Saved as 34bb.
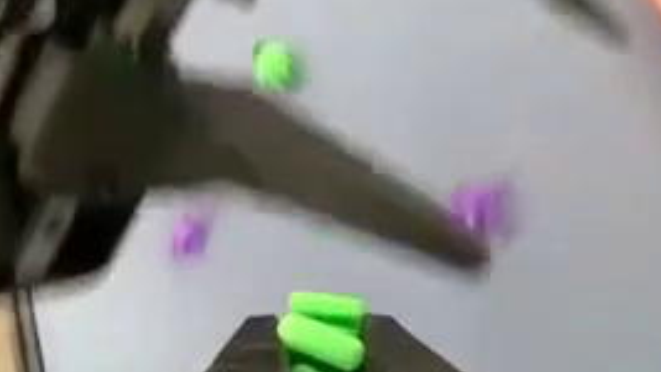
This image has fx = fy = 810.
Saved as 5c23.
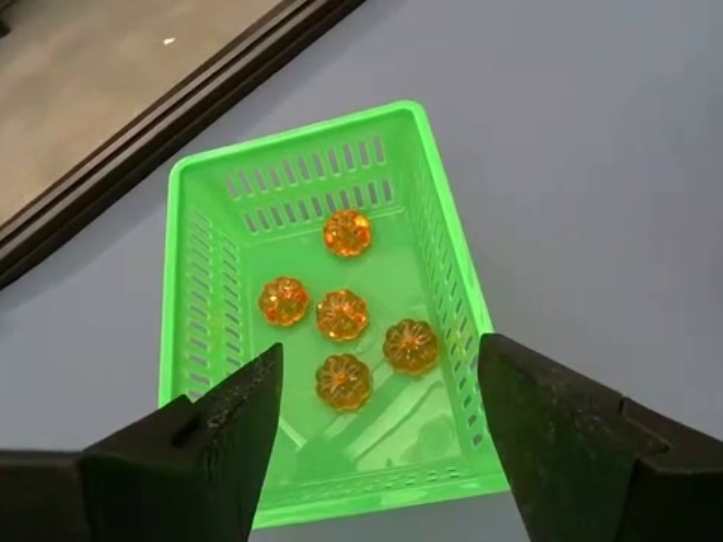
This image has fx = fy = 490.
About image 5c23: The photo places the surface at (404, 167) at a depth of 0.227m.
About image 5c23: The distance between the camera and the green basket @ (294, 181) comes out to 0.229m.
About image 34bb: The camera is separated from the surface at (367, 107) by 0.384m.
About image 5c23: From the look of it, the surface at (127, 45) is 1.690m from the camera.
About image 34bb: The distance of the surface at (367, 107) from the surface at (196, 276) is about 0.118m.
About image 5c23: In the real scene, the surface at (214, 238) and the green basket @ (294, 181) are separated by 0.047m, point to point.
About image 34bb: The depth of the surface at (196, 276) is 0.399m.
